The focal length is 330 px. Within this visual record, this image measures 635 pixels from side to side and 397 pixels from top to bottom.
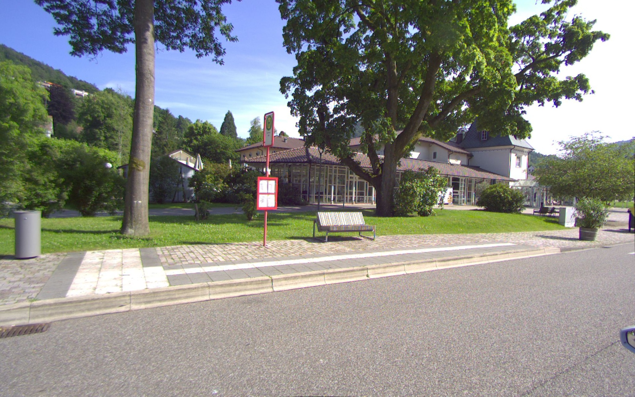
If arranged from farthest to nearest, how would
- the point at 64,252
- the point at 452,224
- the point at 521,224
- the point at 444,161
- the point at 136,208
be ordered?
the point at 444,161
the point at 521,224
the point at 452,224
the point at 136,208
the point at 64,252

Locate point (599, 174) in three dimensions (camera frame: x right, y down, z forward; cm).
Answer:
(1884, -169, 2193)

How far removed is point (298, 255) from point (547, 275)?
5122mm

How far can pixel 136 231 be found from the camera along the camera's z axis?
26.8 feet

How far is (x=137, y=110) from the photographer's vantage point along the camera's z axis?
8.13 meters

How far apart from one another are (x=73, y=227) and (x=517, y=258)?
11735 mm

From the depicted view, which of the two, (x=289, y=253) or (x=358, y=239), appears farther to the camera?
(x=358, y=239)

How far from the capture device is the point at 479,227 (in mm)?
14665

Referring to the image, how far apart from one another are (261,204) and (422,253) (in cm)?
400

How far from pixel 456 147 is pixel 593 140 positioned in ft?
80.2

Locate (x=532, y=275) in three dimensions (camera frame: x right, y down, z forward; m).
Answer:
(4.32, 1.46, 6.61)

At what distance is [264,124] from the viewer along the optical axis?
25.4 feet

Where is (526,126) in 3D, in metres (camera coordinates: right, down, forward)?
(13.36, -4.63, 21.05)

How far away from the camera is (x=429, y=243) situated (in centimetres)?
924

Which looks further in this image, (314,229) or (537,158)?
(537,158)

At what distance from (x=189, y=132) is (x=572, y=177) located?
229 ft

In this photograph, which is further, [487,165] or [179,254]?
[487,165]

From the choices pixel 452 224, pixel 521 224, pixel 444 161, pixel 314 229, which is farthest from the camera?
pixel 444 161

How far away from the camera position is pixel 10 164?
920cm

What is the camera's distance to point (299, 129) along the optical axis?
52.9 ft

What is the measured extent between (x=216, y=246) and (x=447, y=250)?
576 cm

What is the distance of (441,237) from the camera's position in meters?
10.6

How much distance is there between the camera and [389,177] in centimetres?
1771
